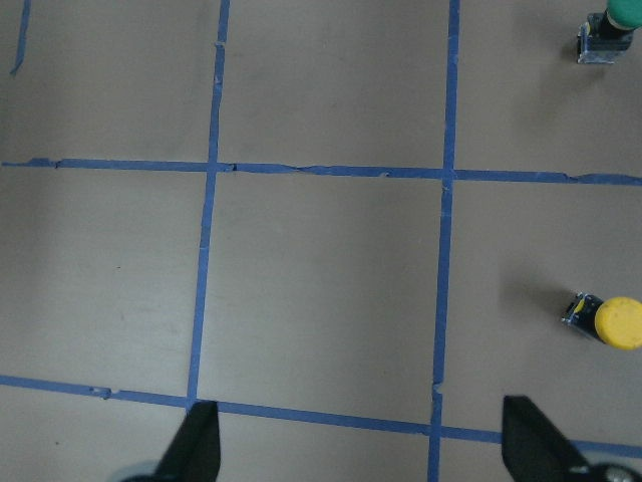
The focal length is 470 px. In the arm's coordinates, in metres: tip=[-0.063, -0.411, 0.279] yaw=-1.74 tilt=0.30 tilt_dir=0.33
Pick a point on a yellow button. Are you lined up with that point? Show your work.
Yellow button: at (618, 316)
Spot straight below the gripper: (384, 347)
Error right in the picture ~ 0.174 m
Error up in the picture ~ 0.025 m
Picture right, in the arm's axes = (cos(yaw), sin(yaw)) = (cos(-1.74), sin(-1.74)) = (-0.168, -0.986)
Picture up, in the arm's axes = (-sin(yaw), cos(yaw)) = (0.986, -0.168)
Move = error right * picture right + error up * picture up = 0.174 * (-0.168, -0.986) + 0.025 * (0.986, -0.168) = (-0.005, -0.176) m
Target = tip + move = (-0.063, -0.411) + (-0.005, -0.176) = (-0.068, -0.587) m
Length of the move = sqrt((-0.005)**2 + (-0.176)**2) = 0.176 m
Lined up (within 0.02 m)? 0.176 >= 0.02, so no
